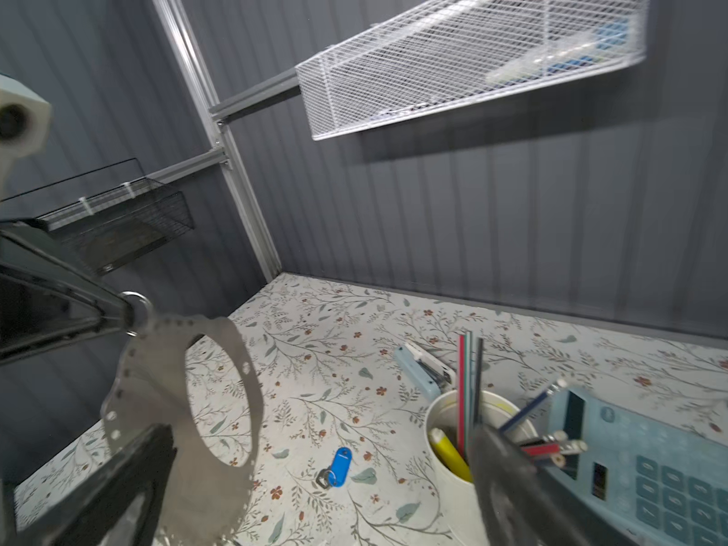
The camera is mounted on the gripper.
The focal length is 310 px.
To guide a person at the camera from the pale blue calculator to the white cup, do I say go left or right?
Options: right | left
left
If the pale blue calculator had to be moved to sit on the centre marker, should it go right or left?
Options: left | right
left
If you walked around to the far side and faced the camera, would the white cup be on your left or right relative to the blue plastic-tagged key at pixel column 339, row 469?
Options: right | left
left
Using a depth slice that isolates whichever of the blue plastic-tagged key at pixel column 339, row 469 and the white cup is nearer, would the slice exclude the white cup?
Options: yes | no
no
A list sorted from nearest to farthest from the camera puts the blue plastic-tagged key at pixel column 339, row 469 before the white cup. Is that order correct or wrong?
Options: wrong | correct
wrong
